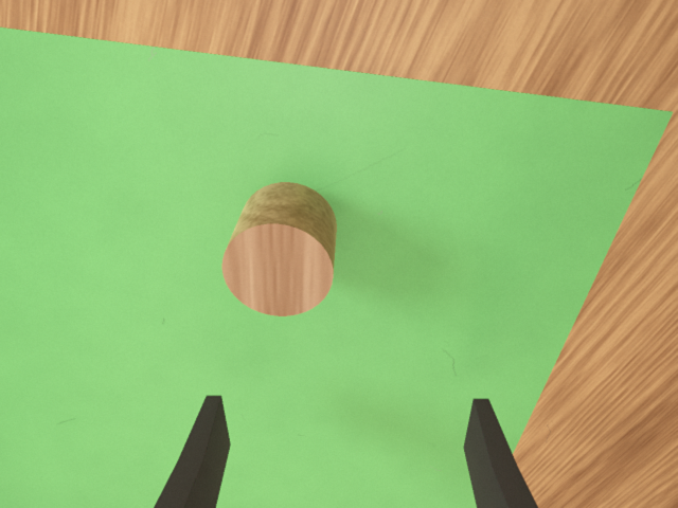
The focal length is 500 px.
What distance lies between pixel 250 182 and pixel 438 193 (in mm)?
46

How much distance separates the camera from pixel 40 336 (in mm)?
153

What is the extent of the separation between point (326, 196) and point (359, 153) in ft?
0.045

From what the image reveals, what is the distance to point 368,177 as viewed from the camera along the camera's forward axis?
0.122 metres

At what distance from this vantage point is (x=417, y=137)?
0.117 m

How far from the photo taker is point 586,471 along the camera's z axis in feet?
0.590

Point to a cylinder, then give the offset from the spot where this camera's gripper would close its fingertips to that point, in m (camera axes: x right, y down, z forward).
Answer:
(282, 250), offset (-0.014, -0.047, -0.030)

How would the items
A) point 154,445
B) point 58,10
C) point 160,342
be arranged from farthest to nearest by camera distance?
point 154,445, point 160,342, point 58,10

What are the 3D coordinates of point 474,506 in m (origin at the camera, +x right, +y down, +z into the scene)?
(0.052, 0.097, 0.193)

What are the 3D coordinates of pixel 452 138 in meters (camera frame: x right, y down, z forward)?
(0.026, -0.027, 0.117)

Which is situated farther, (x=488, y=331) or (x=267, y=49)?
(x=488, y=331)

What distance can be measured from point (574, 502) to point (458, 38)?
6.85 inches

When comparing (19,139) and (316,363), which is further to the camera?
(316,363)

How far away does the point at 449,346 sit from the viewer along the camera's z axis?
150 mm

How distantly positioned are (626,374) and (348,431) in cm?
9.0

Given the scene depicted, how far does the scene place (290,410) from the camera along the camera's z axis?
16.7 cm

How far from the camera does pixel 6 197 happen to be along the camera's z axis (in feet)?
0.422

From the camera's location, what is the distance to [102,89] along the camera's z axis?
0.372 feet
